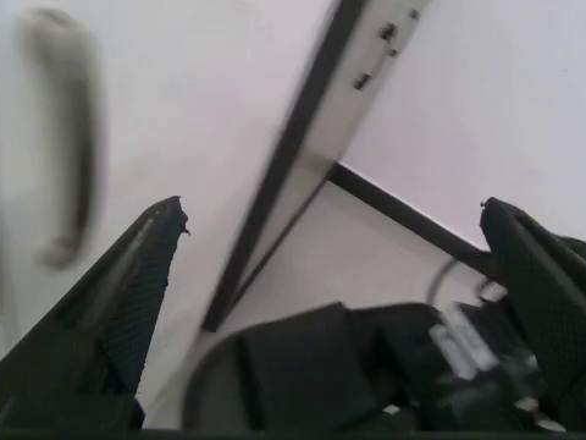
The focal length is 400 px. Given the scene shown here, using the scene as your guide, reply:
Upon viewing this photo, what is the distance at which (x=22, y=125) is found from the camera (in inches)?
6.22

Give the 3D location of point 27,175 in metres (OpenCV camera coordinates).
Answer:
(-0.112, -0.019, 0.168)

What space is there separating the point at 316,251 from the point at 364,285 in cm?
19.8

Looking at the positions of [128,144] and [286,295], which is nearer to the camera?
[128,144]

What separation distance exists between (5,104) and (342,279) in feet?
4.048

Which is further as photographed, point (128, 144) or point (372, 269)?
point (372, 269)

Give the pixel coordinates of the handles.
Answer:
[73, 183]

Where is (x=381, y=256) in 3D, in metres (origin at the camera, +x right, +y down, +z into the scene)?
(0.318, 0.130, 1.431)

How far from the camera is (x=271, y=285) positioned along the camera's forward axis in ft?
3.945

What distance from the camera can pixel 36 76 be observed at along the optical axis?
15.7cm

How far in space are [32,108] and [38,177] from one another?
31mm

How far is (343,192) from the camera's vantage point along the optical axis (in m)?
1.575

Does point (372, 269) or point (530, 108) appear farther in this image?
point (372, 269)

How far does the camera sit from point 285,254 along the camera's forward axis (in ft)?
4.292

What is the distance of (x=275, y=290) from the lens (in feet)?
3.928

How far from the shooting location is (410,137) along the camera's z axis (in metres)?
1.220

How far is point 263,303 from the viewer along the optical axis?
3.765 feet

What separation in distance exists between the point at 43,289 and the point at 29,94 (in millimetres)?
97
